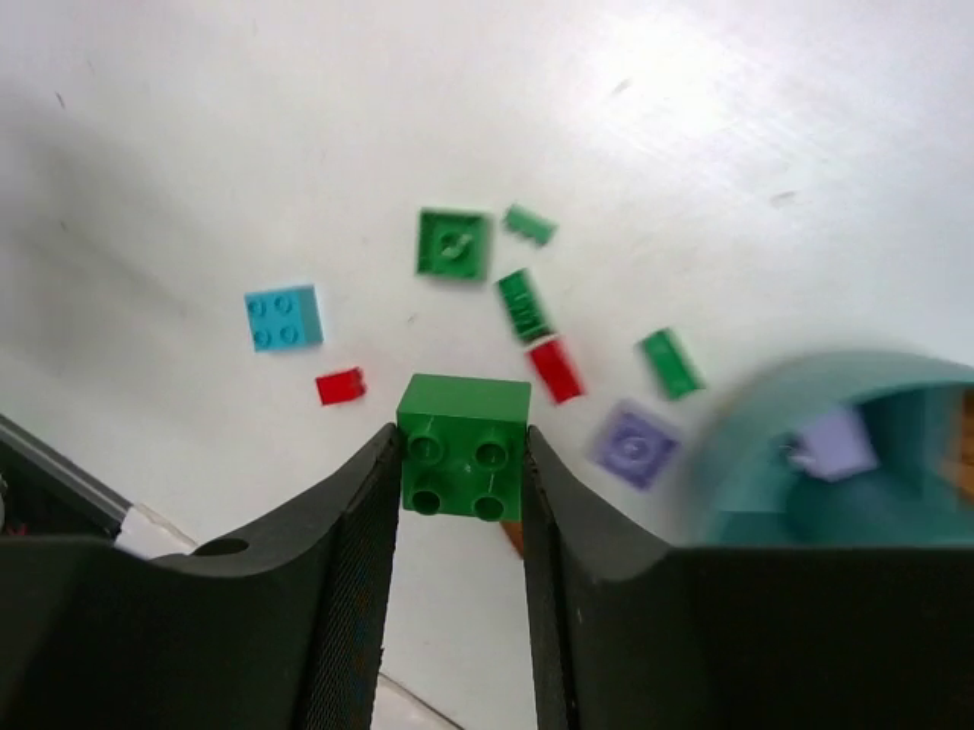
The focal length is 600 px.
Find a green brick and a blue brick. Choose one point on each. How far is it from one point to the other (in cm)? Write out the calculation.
Green brick: pixel (461, 425), depth ≈ 14.1 cm
Blue brick: pixel (282, 315), depth ≈ 31.3 cm
Offset across the image ≈ 11.0 cm
Depth offset = 31.3 - 14.1 = 17.2 cm
Total distance = √(offset across the image² + depth offset²) = √(11.0² + 17.2²) = 20.4 cm
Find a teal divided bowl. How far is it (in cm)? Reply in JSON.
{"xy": [763, 502], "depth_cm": 26.5}
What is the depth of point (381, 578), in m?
0.107
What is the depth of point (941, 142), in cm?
25.1
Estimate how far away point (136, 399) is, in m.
0.367
